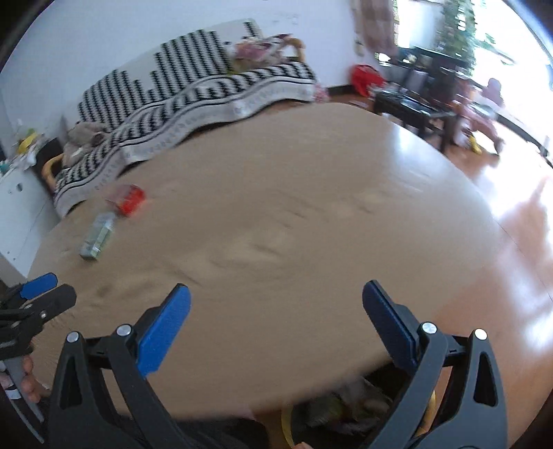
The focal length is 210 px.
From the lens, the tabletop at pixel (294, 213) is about 0.24 m away.
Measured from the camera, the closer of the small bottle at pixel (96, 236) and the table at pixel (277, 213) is the table.
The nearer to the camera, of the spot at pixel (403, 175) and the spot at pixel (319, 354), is the spot at pixel (319, 354).
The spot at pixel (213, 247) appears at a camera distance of 0.23 m.
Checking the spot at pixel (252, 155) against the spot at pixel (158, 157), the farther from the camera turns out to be the spot at pixel (158, 157).
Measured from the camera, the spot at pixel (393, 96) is 0.97 m away.
